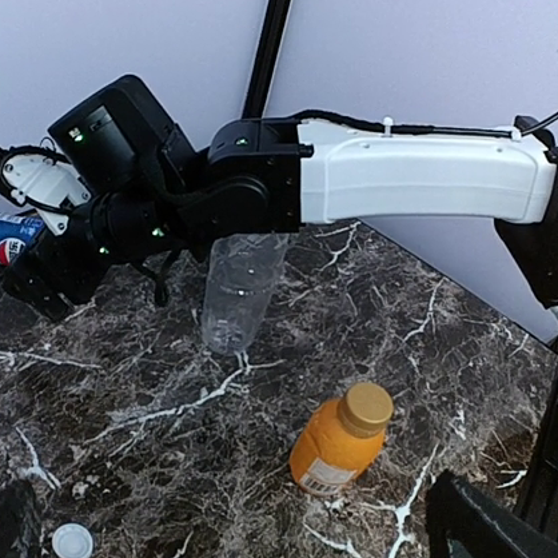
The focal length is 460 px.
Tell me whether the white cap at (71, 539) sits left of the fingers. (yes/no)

yes

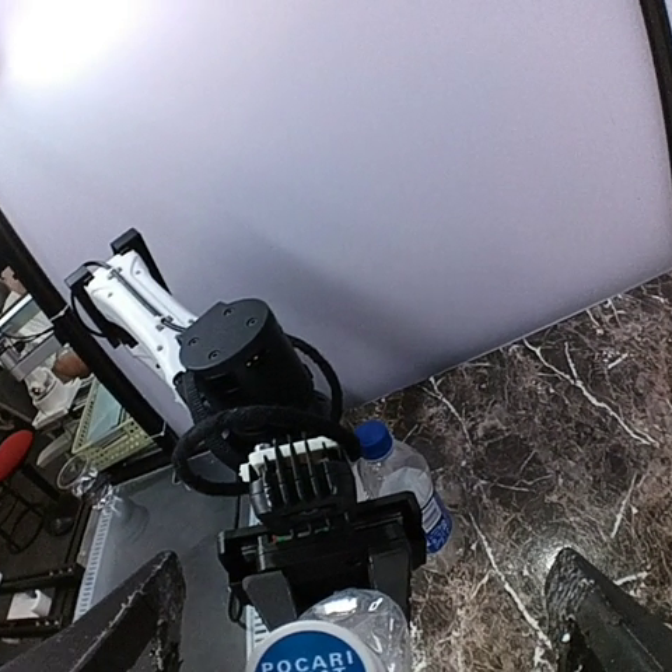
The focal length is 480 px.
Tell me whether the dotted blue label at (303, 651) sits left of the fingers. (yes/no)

yes

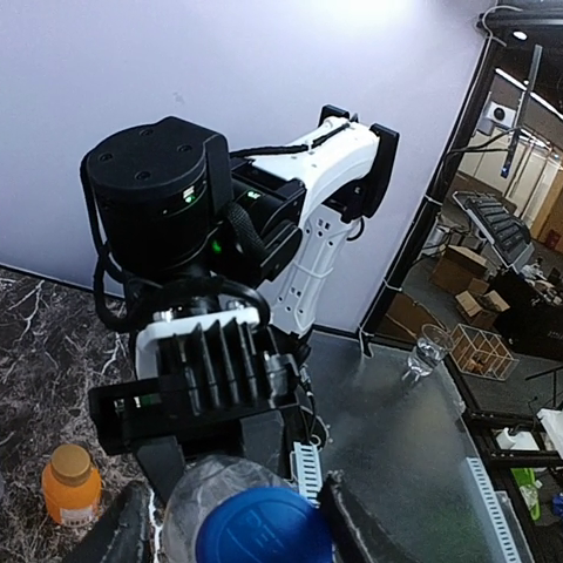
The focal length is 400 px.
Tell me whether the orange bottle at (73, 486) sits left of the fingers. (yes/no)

yes

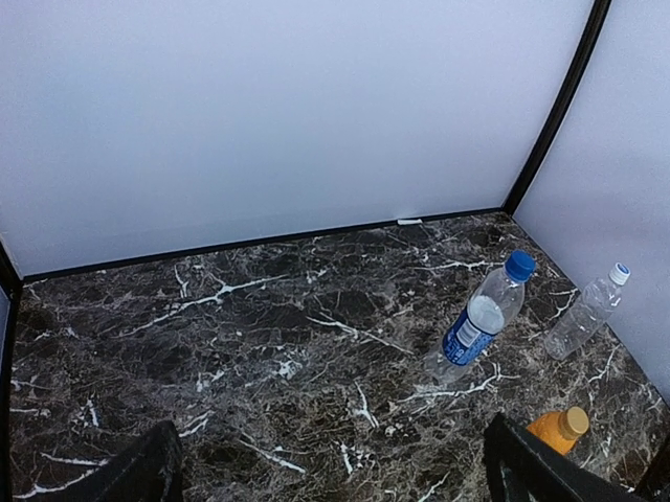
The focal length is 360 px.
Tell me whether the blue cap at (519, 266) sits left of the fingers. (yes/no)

no

